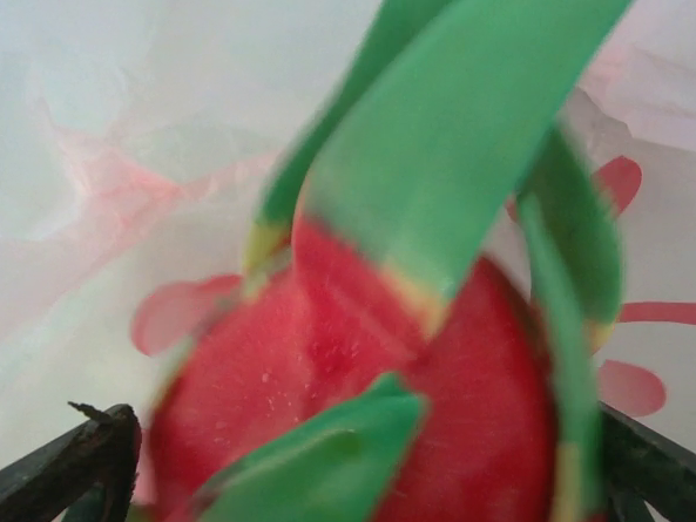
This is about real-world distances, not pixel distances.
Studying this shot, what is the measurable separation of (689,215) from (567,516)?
0.501 feet

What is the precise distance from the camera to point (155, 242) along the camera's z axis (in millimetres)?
256

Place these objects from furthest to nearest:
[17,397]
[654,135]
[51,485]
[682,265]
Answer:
[17,397] > [654,135] > [682,265] > [51,485]

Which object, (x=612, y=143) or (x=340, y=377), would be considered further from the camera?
(x=612, y=143)

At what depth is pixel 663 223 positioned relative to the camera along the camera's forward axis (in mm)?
184

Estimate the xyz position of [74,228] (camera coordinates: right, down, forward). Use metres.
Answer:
(-0.168, -0.020, 0.279)

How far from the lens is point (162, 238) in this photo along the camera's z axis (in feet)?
0.838

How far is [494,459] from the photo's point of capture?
3.31 inches

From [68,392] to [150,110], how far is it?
0.598ft

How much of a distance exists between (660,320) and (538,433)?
116 millimetres

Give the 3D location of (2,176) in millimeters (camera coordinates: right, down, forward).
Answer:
(-245, -60, 322)

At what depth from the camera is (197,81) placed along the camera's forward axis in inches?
11.89

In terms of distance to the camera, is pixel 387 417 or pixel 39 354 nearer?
pixel 387 417

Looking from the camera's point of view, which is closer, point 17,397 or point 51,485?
point 51,485

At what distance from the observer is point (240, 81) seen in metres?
0.290

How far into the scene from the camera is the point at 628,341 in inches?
6.71

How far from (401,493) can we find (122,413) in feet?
0.184

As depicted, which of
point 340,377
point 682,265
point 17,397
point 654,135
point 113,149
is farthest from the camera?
point 113,149

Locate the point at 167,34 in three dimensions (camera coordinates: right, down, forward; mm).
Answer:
(-130, -163, 327)

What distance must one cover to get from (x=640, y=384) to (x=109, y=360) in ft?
0.777

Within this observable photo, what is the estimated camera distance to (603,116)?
0.689ft

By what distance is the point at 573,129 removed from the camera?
0.210 metres
